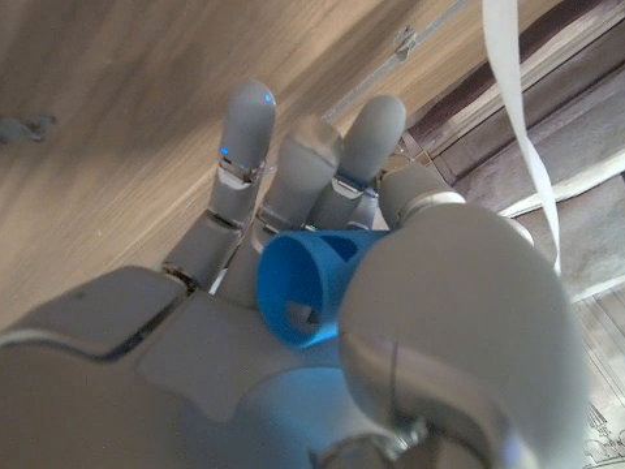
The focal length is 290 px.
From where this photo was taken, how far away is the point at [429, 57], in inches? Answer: Approximately 11.6 inches.
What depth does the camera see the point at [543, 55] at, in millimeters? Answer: Estimated at 416 millimeters.
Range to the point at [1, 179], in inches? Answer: The camera is 4.8 inches from the point at [1, 179].
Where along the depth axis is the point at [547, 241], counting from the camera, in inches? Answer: The camera is 18.1 inches from the point at [547, 241].
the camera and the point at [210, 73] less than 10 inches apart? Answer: Yes
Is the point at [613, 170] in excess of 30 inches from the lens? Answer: No
